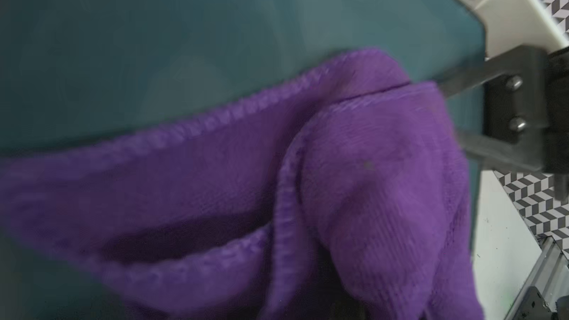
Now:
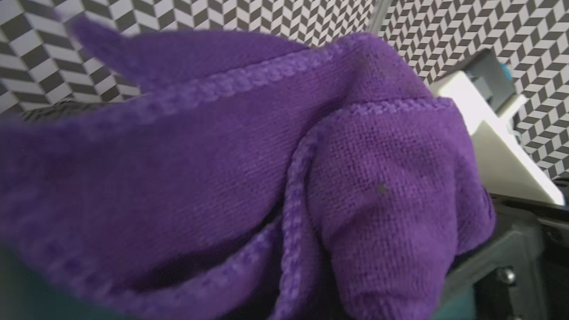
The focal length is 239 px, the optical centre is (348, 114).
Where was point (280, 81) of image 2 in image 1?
moved
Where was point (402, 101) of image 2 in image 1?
moved
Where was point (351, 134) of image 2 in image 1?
moved
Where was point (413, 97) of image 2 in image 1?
moved
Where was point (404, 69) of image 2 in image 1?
moved
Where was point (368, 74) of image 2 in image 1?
moved
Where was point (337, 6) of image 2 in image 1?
out of view
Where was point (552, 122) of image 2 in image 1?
out of view
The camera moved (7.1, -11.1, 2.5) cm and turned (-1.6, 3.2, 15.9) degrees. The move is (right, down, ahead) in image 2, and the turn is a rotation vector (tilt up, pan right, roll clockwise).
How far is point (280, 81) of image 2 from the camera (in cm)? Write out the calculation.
Same point in image 1: it moved, so can't triangulate
Estimated depth ≈ 6.6 cm
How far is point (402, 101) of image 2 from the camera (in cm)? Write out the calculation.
Same point in image 1: it moved, so can't triangulate
Estimated depth ≈ 7.0 cm
